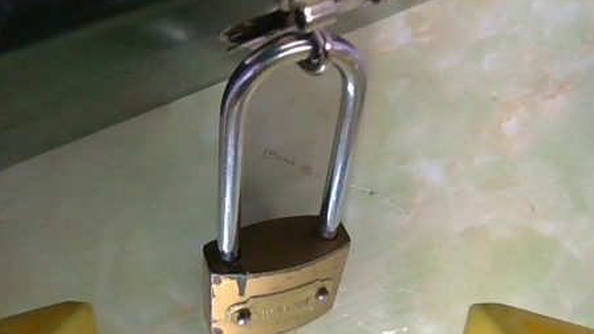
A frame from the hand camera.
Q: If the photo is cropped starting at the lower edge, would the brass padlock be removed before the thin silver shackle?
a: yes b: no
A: a
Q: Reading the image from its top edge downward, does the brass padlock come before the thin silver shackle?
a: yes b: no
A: b
